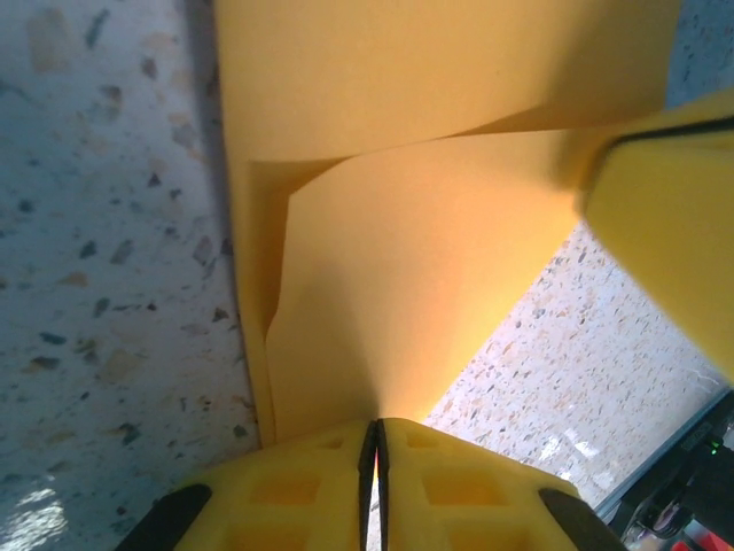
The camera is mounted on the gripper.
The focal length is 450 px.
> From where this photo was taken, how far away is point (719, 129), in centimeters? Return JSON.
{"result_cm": 6.7}
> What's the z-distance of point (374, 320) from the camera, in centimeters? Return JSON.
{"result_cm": 7.9}
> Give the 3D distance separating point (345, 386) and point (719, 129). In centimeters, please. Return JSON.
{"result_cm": 7.3}
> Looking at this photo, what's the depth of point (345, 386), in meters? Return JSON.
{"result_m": 0.082}
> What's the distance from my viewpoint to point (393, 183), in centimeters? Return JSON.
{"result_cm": 6.8}
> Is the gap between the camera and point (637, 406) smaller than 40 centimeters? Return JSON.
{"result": true}
